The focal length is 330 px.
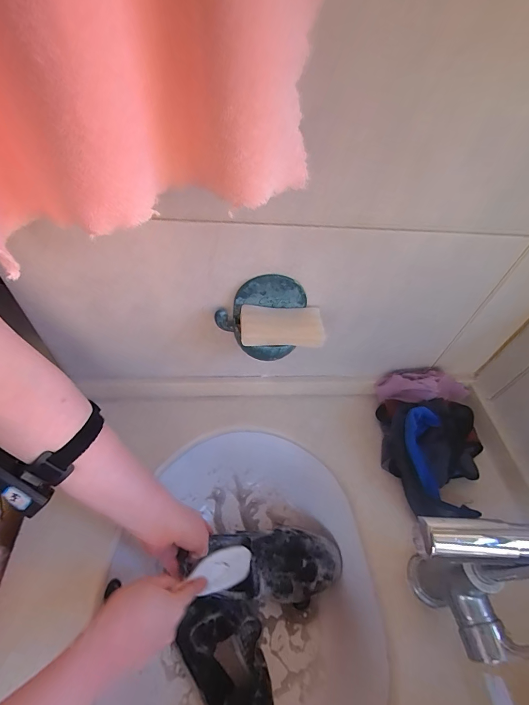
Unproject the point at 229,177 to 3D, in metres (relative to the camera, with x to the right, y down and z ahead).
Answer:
(-0.020, -0.104, 0.197)

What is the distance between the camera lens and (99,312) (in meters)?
0.426

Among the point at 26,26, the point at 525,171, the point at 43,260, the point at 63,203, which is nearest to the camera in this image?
the point at 26,26

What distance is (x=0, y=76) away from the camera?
0.544 feet

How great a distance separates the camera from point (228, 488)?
23.52 inches

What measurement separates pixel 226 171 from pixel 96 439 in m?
0.310

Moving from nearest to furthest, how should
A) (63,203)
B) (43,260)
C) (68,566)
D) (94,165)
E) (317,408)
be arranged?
(94,165) → (63,203) → (43,260) → (68,566) → (317,408)

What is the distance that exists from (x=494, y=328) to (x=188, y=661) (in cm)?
65.2

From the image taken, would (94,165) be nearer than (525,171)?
Yes

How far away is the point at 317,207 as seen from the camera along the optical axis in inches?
12.66

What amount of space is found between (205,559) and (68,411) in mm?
279

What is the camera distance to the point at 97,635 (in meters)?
0.294

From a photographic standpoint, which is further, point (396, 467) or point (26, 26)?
point (396, 467)

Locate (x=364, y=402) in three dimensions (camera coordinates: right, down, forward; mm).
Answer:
(174, 87, 582)

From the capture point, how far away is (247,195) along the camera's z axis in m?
0.201

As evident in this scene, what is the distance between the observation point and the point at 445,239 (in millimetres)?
366

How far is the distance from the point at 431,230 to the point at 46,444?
1.506ft

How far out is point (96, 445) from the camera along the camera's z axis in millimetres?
364

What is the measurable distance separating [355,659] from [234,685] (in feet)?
0.581

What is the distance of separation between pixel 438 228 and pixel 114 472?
44.3 cm

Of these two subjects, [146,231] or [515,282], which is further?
[515,282]

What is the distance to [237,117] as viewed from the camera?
177 millimetres

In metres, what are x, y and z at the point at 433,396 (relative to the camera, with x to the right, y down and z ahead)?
(0.265, 0.069, 0.522)
